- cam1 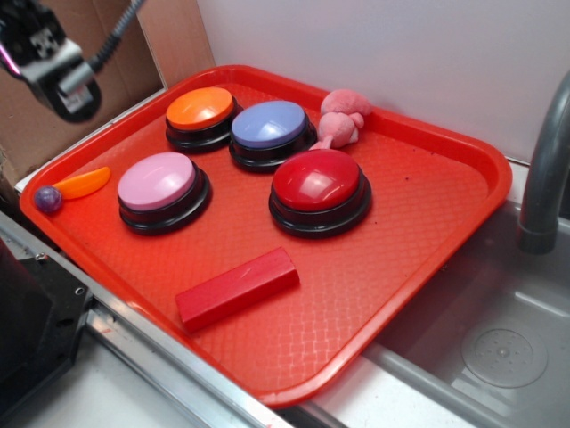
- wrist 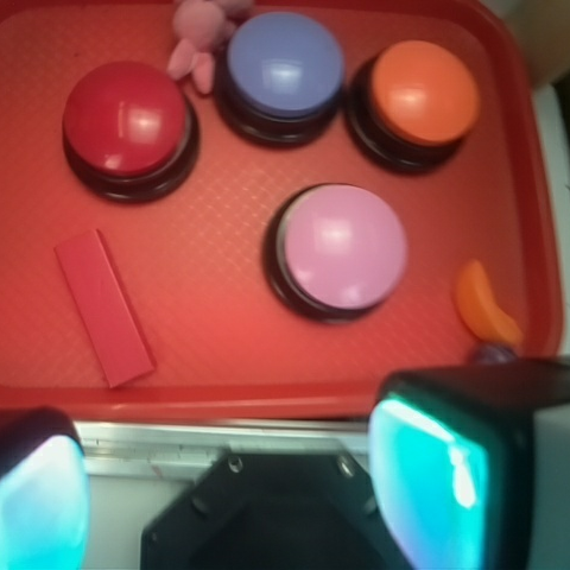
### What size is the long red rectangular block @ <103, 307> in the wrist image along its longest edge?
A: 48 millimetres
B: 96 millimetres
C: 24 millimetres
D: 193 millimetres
B

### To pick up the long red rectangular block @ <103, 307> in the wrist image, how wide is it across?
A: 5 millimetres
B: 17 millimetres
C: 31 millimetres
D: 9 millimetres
C

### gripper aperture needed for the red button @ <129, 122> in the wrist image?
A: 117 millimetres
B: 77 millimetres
B

